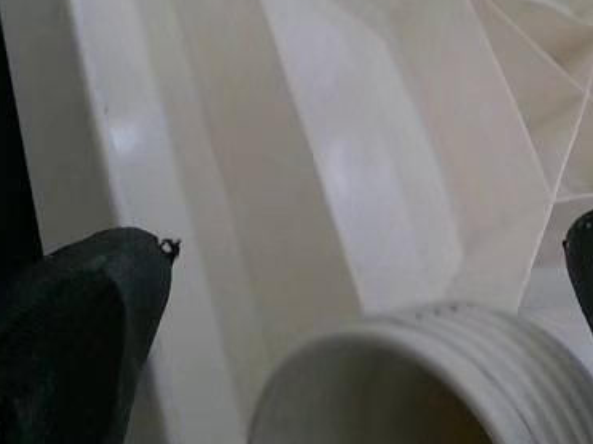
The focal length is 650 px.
i need the depth for the spot at (95, 309)
I need it in centimetres.

I'd say 8 cm.

Report the point-to-point distance between the spot at (138, 323) and the spot at (111, 249). I need it in centimetres.

Roughly 1 cm.

Compute the depth of the spot at (135, 283) in camera coordinates. I need it in centimetres.

9 cm.

Say whether the spot at (168, 18) sits closer to the lens than the spot at (72, 374) does. (yes/no)

No.

Find the depth of the spot at (138, 323). I need it in centimetres.

It's roughly 9 cm from the lens.

Find out if the spot at (111, 249) is farther than 4.5 cm from the camera
(yes/no)

Yes.

